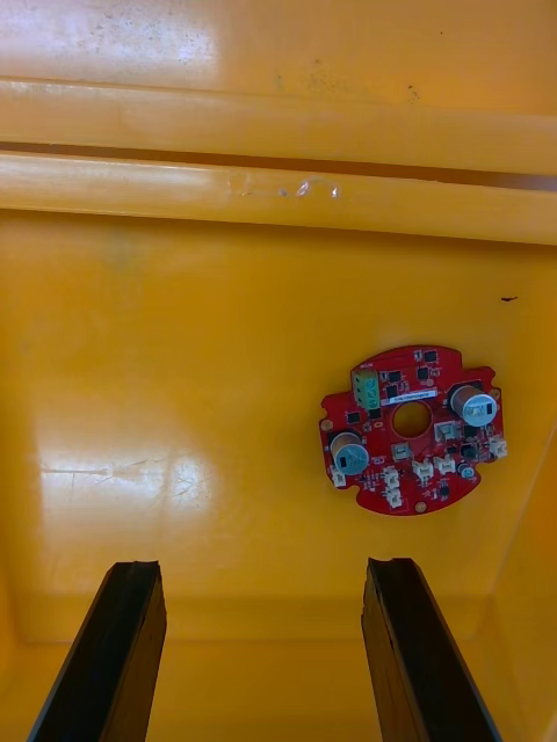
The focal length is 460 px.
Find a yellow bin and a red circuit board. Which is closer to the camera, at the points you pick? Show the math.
Yellow bin: at (185, 248), depth ≈ 19.8 cm
Red circuit board: at (397, 377), depth ≈ 22.1 cm
Comparison: 19.8 < 22.1
Closer to the camera: yellow bin
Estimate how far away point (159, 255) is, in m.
0.199
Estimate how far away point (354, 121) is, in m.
0.122
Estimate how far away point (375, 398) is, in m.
0.215
